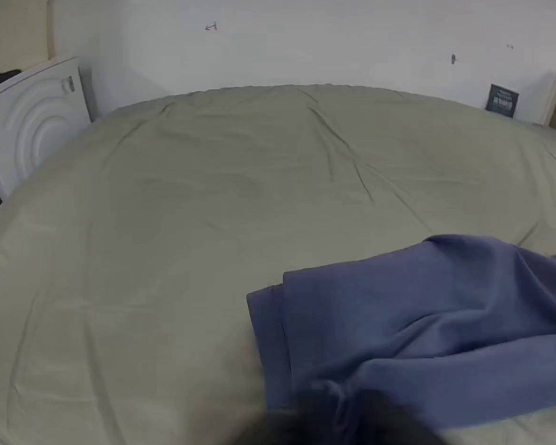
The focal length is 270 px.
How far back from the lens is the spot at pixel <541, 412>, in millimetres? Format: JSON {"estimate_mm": 92}
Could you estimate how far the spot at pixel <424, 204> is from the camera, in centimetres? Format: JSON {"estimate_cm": 28.4}
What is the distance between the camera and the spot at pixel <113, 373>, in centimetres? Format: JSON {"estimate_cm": 16.4}
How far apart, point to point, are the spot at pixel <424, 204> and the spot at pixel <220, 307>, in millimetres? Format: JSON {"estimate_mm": 249}
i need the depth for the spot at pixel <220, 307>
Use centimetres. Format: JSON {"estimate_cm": 20.1}
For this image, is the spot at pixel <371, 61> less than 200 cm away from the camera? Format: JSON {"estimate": true}
